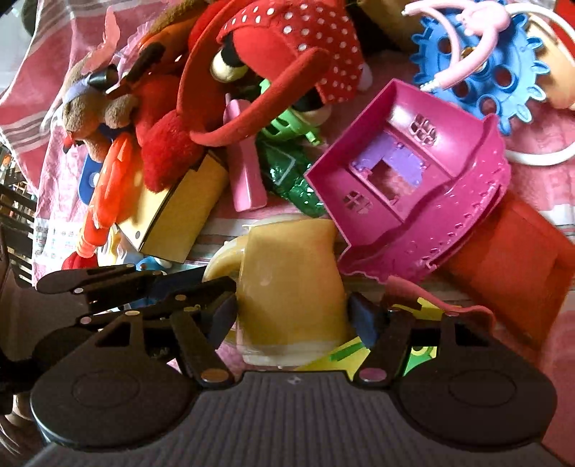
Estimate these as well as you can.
What depth would a depth sensor at the camera report for the spot at (x=475, y=280), in centimetres? Roughly is fine. Answer in a sentence.

Seen from the camera, the spot at (x=475, y=280) lies at a depth of 14 centimeters.

I need the actual distance from the spot at (x=273, y=14) to the spot at (x=95, y=265), not the on-screen one. [centimetres] Roughly is fine. Answer in a sentence.

Going straight from the spot at (x=273, y=14) to the spot at (x=95, y=265) covers 31 centimeters.

How far is the spot at (x=95, y=265) beyond the spot at (x=288, y=81) as seen from the camera, in centimetres? Roughly is fine. Answer in a sentence.

Along the viewing axis, the spot at (x=95, y=265) lies beyond the spot at (x=288, y=81) by 14 centimeters.

i need the depth for the spot at (x=116, y=208)
[centimetres] Roughly is fine. Answer in a sentence.

The camera is separated from the spot at (x=116, y=208) by 19 centimeters.

From the camera, how far is the spot at (x=273, y=14), in centimetres? Roughly is fine. Answer in a sentence.

The camera's distance to the spot at (x=273, y=14) comes out to 12 centimeters.

distance camera the spot at (x=504, y=200)
[centimetres] Roughly is fine. Answer in a sentence.

In this image, the depth of the spot at (x=504, y=200) is roughly 14 centimeters.

What's the camera depth reading for the spot at (x=148, y=114), in centimetres? Roughly is fine. Answer in a sentence.

The spot at (x=148, y=114) lies at roughly 18 centimeters from the camera.

